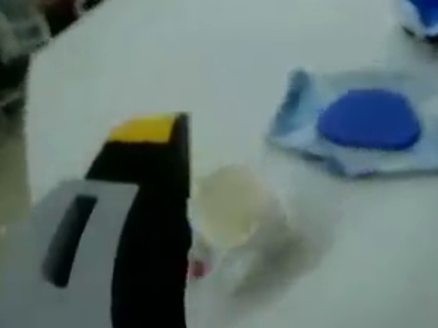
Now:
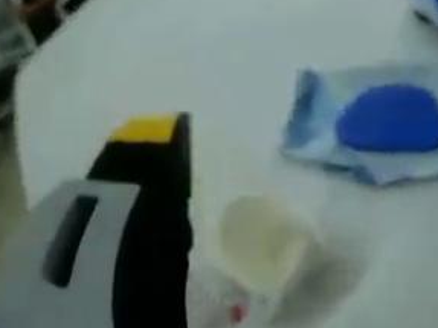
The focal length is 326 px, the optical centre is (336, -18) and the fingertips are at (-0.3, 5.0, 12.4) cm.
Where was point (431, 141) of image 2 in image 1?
[401, 140]
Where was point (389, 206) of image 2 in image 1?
[357, 195]
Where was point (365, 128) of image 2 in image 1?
[343, 125]
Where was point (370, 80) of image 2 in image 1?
[352, 83]
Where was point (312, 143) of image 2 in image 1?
[295, 134]
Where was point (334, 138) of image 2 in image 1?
[315, 131]
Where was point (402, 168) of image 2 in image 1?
[369, 163]
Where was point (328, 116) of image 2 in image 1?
[312, 112]
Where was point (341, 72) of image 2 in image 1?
[329, 75]
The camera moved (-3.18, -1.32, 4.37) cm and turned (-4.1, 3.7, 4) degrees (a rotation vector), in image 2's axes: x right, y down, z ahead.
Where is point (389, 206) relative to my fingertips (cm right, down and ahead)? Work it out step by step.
In image 1: (357, 195)
Lens distortion: too large to triangulate
Estimated depth ≈ 23.1 cm
Right of the camera ≈ 4.6 cm
Down from the camera ≈ 19.6 cm
From the fingertips = (right, down, depth) − fingertips = (4.6, 19.6, 23.1) − (-0.3, 5.0, 12.4) = (4.9, 14.6, 10.7) cm
Between the fingers? no
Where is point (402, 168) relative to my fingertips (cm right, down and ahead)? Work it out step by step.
In image 1: (369, 163)
Lens distortion: too large to triangulate
Estimated depth ≈ 25.0 cm
Right of the camera ≈ 5.8 cm
Down from the camera ≈ 16.5 cm
From the fingertips = (right, down, depth) − fingertips = (5.8, 16.5, 25.0) − (-0.3, 5.0, 12.4) = (6.1, 11.5, 12.6) cm
Between the fingers? no
